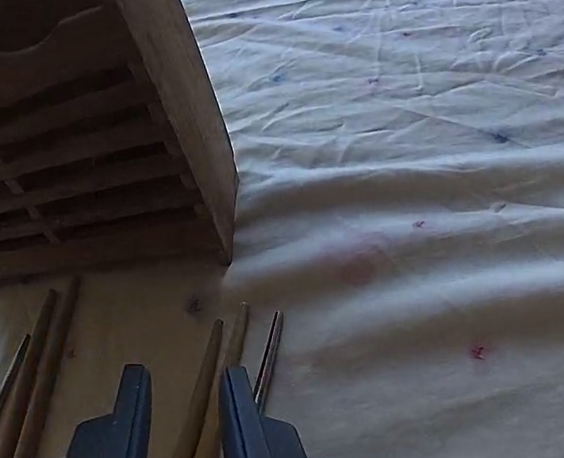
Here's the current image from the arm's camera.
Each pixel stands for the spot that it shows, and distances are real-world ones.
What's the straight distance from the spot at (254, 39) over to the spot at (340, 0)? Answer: Between the spot at (254, 39) and the spot at (340, 0), the distance is 8.6cm.
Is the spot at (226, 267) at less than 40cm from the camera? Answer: yep
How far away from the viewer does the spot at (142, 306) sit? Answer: In camera coordinates, the spot at (142, 306) has a depth of 19.8cm.
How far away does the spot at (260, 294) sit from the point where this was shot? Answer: From the viewpoint of this photo, the spot at (260, 294) is 19.1cm away.
